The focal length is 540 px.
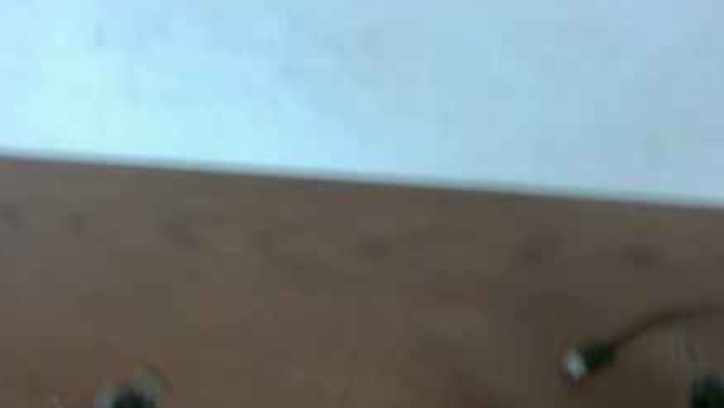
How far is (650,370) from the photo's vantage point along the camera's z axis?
342 millimetres

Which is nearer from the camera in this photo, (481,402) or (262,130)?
(481,402)

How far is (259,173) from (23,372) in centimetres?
27.9

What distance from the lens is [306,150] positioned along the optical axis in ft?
1.840

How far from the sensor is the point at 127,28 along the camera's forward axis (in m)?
0.535

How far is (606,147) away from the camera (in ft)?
1.535

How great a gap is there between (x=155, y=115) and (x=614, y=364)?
50.0 cm

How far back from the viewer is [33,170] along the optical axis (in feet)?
2.090

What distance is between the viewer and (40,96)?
24.30 inches

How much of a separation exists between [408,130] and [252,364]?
25.8 centimetres

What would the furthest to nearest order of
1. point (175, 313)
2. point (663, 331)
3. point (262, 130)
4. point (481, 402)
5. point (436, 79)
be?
point (262, 130) → point (436, 79) → point (175, 313) → point (663, 331) → point (481, 402)

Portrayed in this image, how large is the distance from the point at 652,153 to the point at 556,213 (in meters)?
0.098

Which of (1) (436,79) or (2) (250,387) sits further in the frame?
(1) (436,79)

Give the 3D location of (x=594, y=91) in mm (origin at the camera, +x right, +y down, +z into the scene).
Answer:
(198, -96, 443)

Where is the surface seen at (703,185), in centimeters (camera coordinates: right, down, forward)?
(31.2, -1.8, 46.2)

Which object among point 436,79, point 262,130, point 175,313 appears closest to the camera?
point 175,313

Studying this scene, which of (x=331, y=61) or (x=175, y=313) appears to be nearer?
(x=175, y=313)

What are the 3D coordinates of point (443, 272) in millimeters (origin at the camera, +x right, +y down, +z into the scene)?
(69, 57, 441)

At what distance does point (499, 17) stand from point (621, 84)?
0.382 feet

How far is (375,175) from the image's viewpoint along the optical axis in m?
0.555

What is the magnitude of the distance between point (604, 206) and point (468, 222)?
5.18 inches

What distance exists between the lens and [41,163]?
2.131ft

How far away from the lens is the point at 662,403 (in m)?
0.322
